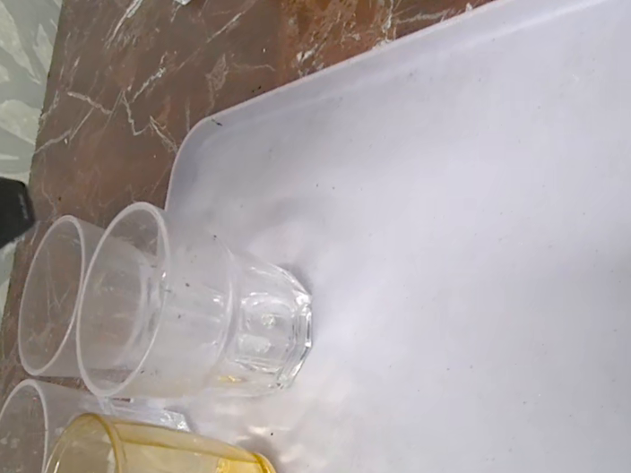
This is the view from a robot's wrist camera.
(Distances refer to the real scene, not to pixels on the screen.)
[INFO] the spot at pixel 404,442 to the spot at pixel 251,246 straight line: 16 centimeters
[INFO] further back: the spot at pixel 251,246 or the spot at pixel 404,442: the spot at pixel 251,246
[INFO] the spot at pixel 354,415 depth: 28 centimeters
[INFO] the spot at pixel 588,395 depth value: 20 centimeters
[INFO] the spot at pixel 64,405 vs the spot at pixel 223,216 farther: the spot at pixel 223,216
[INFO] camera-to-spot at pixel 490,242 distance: 25 centimeters
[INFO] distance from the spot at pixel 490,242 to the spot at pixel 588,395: 7 centimeters
